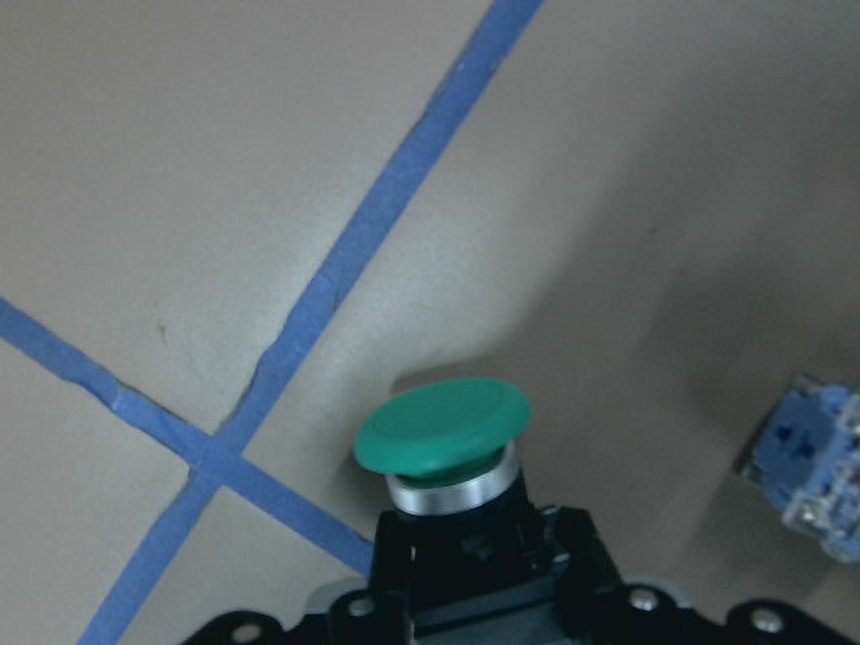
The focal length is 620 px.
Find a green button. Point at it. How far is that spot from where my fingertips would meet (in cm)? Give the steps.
Where the fingertips would meet: pixel (482, 548), depth ≈ 16.0 cm
Green button: pixel (446, 426), depth ≈ 14.0 cm
Forward = object depth - fingertip depth = 14.0 - 16.0 = -2.0 cm
Right of the fingertips ≈ -0.9 cm
Down from the fingertips ≈ -3.5 cm
Straight-line distance = sqrt(forward^2 + right^2 + down^2) = sqrt((-2.0)^2 + (-0.9)^2 + (-3.5)^2) = 4.1 cm
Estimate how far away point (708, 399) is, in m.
0.161
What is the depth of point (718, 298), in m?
0.157
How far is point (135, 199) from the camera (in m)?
0.161
